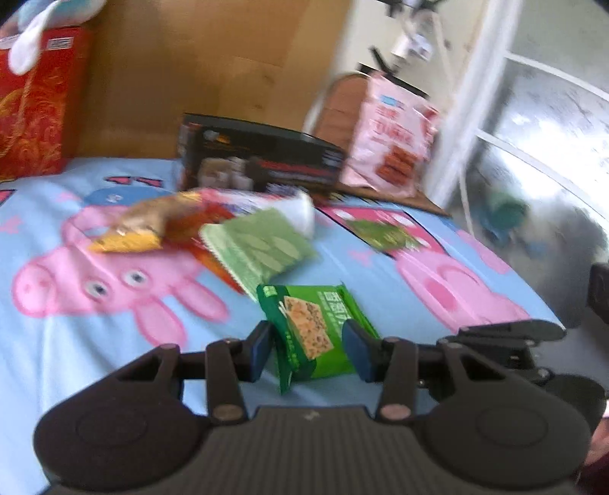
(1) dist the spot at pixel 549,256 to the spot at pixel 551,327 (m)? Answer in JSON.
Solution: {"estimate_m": 0.536}
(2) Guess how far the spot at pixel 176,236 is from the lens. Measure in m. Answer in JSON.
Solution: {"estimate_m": 0.201}
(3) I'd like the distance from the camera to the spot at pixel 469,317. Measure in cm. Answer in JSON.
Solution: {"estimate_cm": 25.9}
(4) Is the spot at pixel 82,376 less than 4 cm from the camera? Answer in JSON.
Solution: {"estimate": false}
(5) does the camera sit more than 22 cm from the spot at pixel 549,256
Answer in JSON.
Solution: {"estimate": true}
